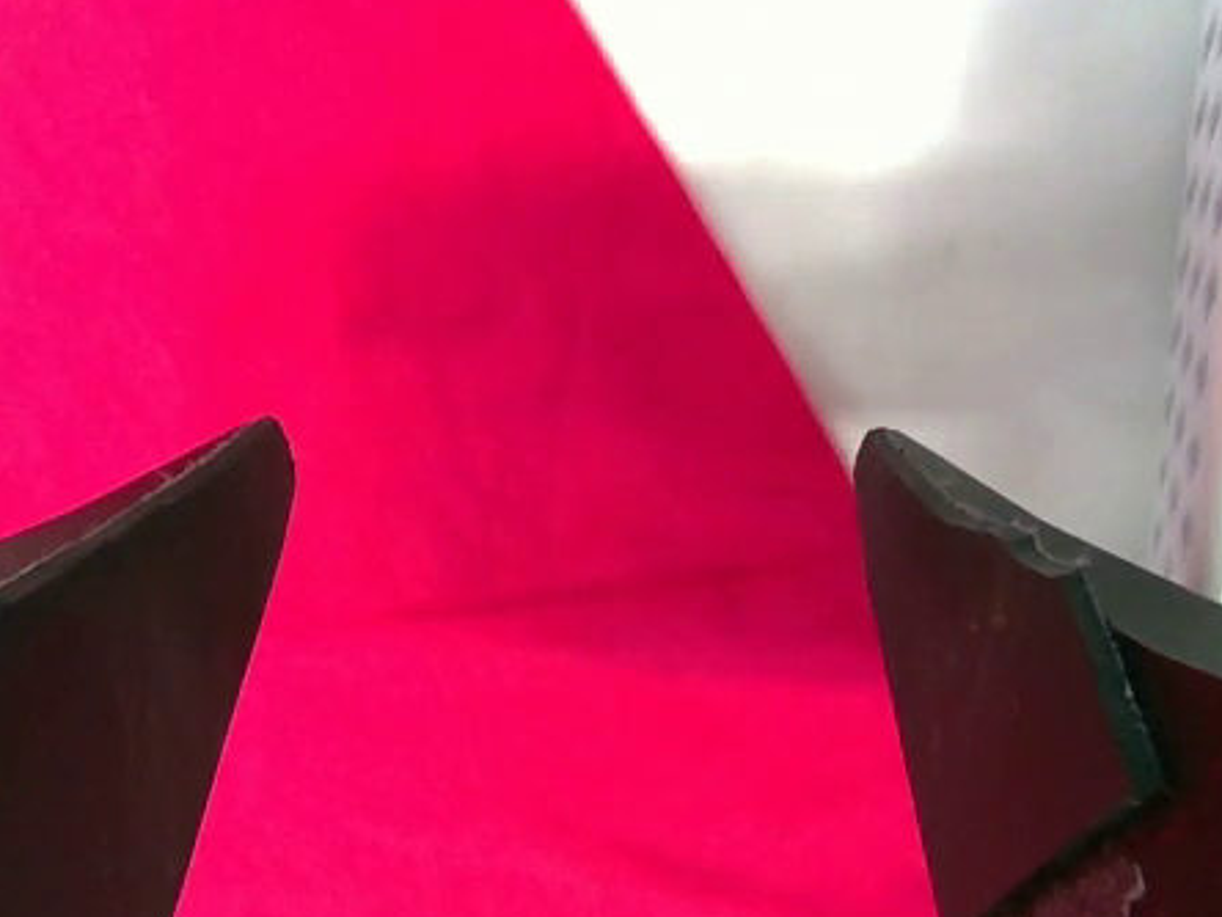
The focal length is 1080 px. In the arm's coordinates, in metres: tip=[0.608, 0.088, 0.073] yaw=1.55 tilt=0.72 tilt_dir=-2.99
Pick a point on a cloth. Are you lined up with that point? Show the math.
Cloth: at (218, 122)
Going straight down, the gripper lands at: (620, 377)
Offset right in the picture ≈ -0.074 m
Offset up in the picture ≈ 0.045 m
Picture right, in the arm's axes = (cos(yaw), sin(yaw)) = (cos(1.55), sin(1.55)) = (0.021, 1.000)
Picture up, in the arm's axes = (-sin(yaw), cos(yaw)) = (-1.000, 0.021)
Move = offset right × picture right + offset up × picture up = -0.074 × (0.021, 1.000) + 0.045 × (-1.000, 0.021) = (-0.047, -0.073) m
New position = tip + move = (0.608, 0.088) + (-0.047, -0.073) = (0.561, 0.015) m
Distance to move = √((-0.047)² + (-0.073)²) = 0.087 m
Lined up (within 0.02 m)? 0.087 ≥ 0.02, so no
